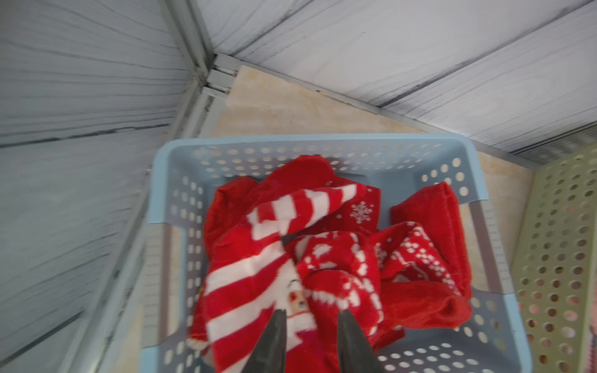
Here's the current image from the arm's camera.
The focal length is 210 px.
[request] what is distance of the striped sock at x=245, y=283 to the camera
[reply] 16.9 cm
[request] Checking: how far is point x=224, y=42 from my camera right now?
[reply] 29.6 cm
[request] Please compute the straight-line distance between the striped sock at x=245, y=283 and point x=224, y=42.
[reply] 30.7 cm
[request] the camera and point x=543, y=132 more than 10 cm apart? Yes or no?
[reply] Yes
